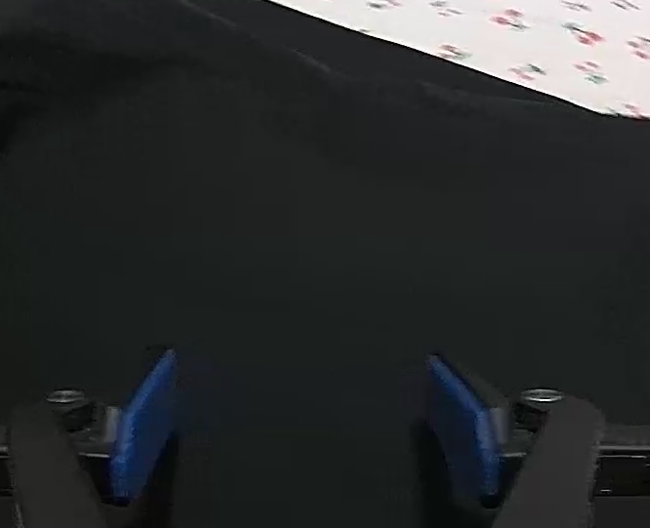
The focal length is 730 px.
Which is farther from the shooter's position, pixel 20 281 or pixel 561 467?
pixel 20 281

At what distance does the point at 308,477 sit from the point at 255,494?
0.45 inches

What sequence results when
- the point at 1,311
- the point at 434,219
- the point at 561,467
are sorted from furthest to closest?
the point at 434,219, the point at 1,311, the point at 561,467

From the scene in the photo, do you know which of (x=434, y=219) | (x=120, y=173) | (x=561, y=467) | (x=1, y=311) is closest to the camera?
(x=561, y=467)

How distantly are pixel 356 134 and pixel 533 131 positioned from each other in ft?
0.195

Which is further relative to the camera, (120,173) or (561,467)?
(120,173)

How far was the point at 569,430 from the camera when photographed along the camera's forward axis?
87 millimetres

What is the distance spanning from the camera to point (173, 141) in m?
0.236

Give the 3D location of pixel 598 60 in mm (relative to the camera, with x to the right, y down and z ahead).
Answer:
(125, -90, 303)

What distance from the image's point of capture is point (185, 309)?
0.552 ft

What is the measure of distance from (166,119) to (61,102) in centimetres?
4.4

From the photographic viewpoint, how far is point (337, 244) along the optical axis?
18.1 cm

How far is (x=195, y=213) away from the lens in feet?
0.712

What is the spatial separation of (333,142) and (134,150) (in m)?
0.066

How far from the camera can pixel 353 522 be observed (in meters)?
0.139

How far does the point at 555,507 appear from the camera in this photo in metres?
0.069

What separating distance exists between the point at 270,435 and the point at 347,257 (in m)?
0.050

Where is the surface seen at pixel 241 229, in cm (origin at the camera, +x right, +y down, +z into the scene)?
(-2.5, -1.0, 21.2)

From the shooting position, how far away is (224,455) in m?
0.145

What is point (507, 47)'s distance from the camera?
12.17 inches

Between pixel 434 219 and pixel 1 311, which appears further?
pixel 434 219

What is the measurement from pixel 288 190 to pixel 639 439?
0.150 m

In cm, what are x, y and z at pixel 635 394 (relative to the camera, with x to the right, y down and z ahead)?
(7.2, 3.2, 15.6)
